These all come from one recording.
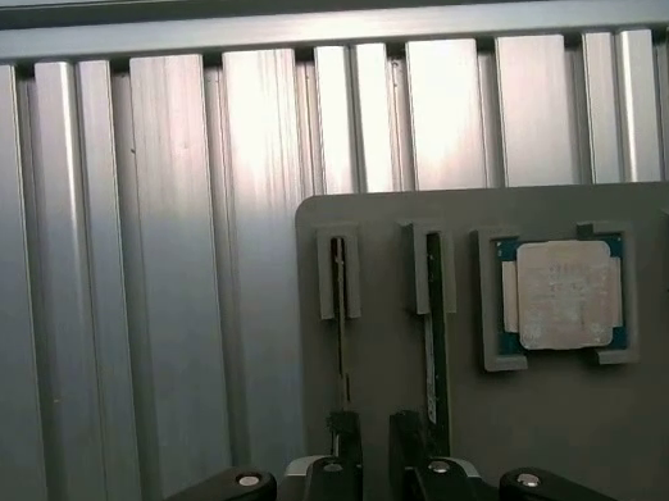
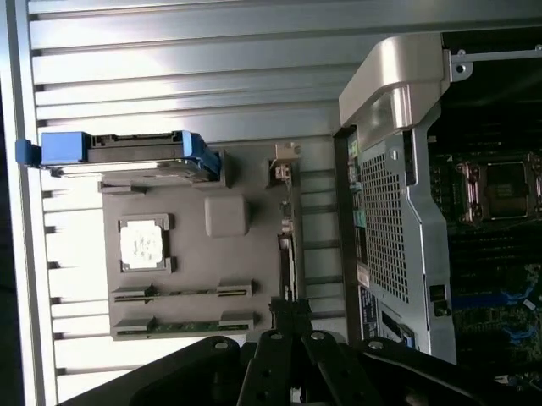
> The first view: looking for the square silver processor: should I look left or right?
right
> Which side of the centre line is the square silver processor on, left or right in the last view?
left
